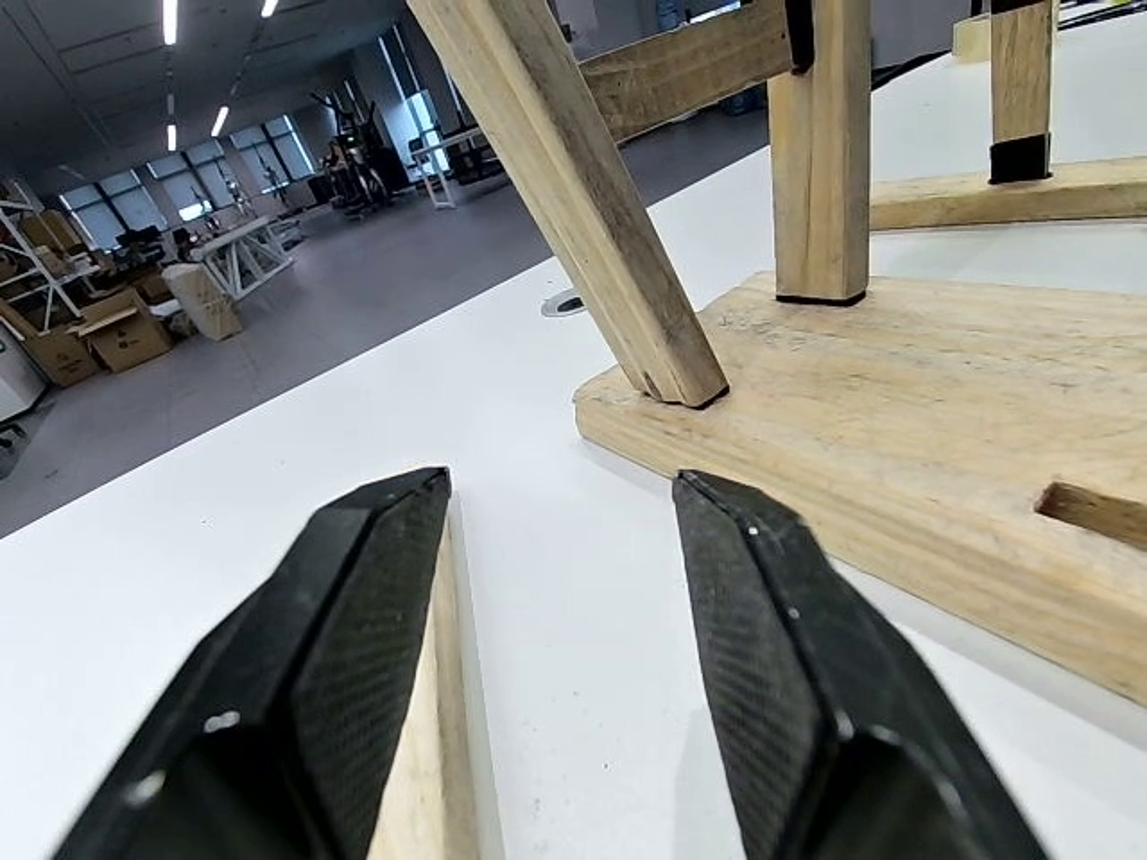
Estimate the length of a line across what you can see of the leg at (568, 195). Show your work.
Physical span ≈ 3.4 cm
Edges: (535, 215), (623, 164)
Apparent span = √((623 − 535)² + (215 − 164)²) = 102 px
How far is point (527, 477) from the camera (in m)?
0.25
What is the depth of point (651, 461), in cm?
22.3
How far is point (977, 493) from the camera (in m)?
0.14
